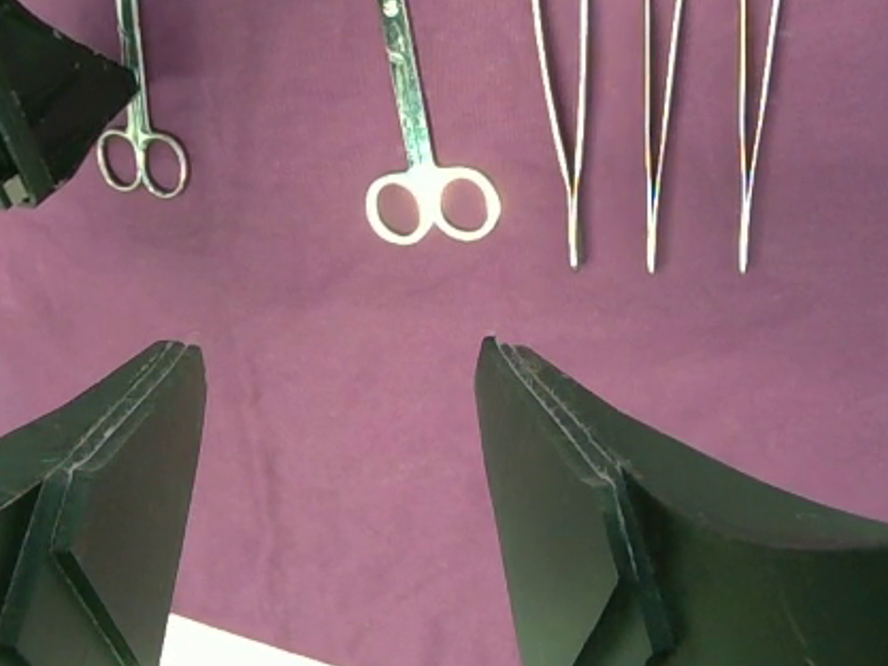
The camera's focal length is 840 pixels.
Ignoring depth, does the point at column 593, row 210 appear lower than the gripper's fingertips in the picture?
No.
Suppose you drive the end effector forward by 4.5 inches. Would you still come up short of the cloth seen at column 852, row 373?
no
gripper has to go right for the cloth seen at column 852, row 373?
yes
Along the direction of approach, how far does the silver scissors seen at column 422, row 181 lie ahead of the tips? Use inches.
5.5 inches or so.
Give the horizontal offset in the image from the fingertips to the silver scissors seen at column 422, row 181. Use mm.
Estimate: 34 millimetres to the right.
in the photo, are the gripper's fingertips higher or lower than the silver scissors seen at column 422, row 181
In the photo, the gripper's fingertips appear lower than the silver scissors seen at column 422, row 181.
